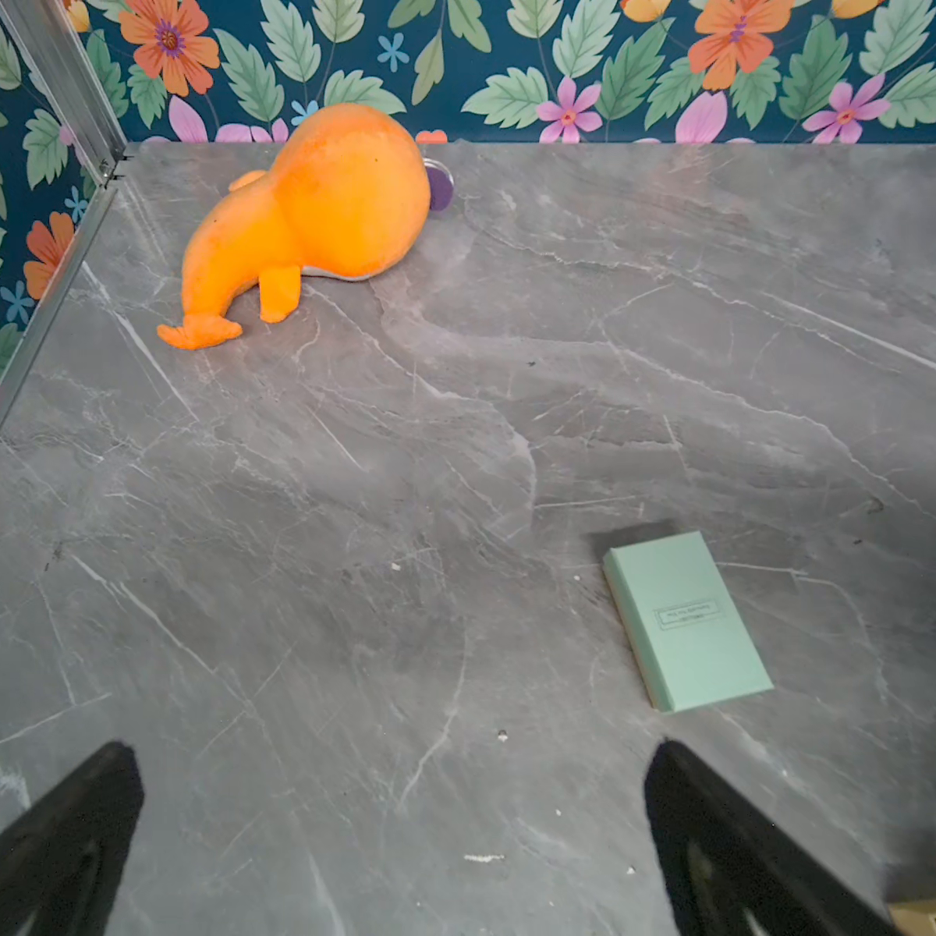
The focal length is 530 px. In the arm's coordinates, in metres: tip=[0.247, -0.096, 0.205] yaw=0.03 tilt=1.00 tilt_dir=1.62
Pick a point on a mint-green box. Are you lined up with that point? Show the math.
Mint-green box: at (700, 661)
Going straight down, the gripper lands at: (419, 787)
Offset right in the image ≈ 0.141 m
Offset up in the image ≈ 0.049 m
Image right, in the arm's axes = (cos(yaw), sin(yaw)) = (cos(0.03), sin(0.03)) = (1.000, 0.030)
Image up, in the arm's axes = (-sin(yaw), cos(yaw)) = (-0.030, 1.000)
Move = offset right × image right + offset up × image up = 0.141 × (1.000, 0.030) + 0.049 × (-0.030, 1.000) = (0.140, 0.053) m
New position = tip + move = (0.247, -0.096) + (0.140, 0.053) = (0.387, -0.043) m
Length of the move = √(0.140² + 0.053²) = 0.150 m
Lined up (within 0.02 m)? 0.150 ≥ 0.02, so no
